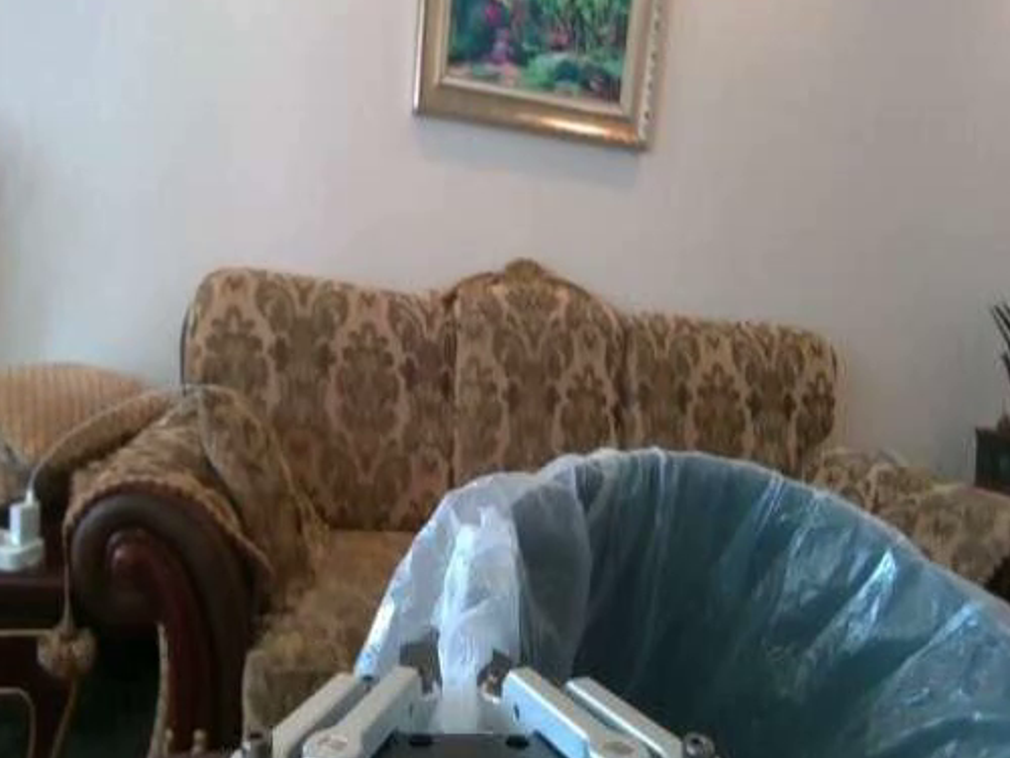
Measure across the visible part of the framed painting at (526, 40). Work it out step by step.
True size ≈ 80.4 cm
Opposite edges: (421, 34), (659, 49)
Size in pixels = √((659 - 421)² + (49 - 34)²) = 238 px
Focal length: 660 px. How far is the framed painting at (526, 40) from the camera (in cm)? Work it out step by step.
Depth = focal length · true size / size in pixels = 660 · 80.4 / 238 = 223.0 cm
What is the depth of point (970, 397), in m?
2.61
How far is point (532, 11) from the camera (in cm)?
210.7
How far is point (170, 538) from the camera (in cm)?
123.2
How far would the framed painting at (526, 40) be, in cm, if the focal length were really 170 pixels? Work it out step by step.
Depth = focal length · true size / size in pixels = 170 · 80.4 / 238 = 57.4 cm
